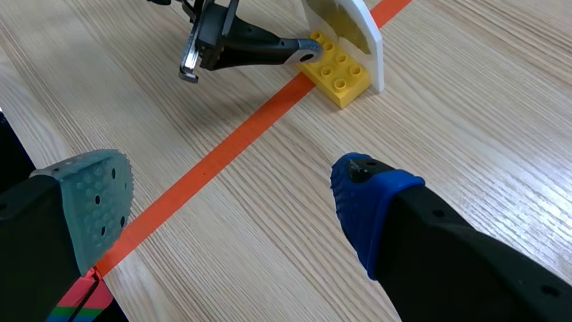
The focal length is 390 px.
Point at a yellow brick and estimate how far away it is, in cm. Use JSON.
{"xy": [338, 74], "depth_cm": 31.3}
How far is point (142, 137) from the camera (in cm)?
35.6
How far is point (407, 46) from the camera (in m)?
0.33
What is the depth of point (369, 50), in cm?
28.2
